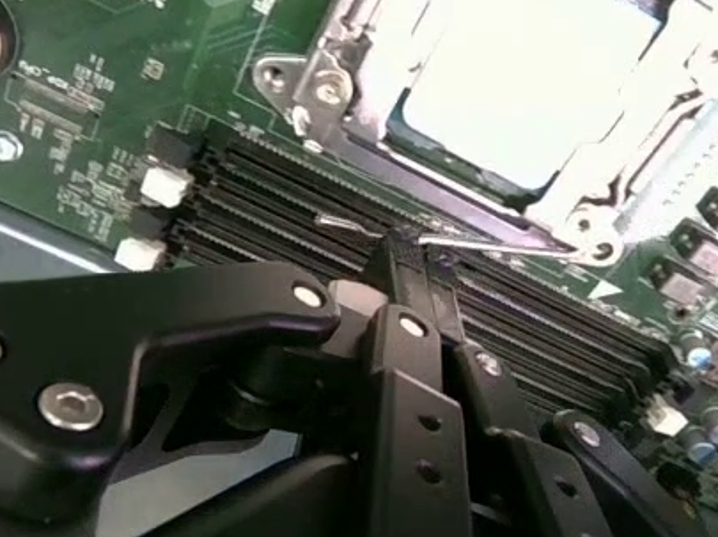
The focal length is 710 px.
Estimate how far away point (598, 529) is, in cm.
8.8
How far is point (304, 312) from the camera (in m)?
0.107
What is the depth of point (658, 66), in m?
0.150
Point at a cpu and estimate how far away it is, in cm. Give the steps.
Pixel: (523, 54)
Opposite edges: (451, 27), (612, 116)
Apparent span = √((612 − 451)² + (116 − 27)²) = 184 px
Physical span ≈ 4.2 cm
Depth = focal length × physical span ÷ apparent span = 710 × 4.2 ÷ 184 = 16.2 cm
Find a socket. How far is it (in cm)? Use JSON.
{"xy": [321, 73], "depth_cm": 15.5}
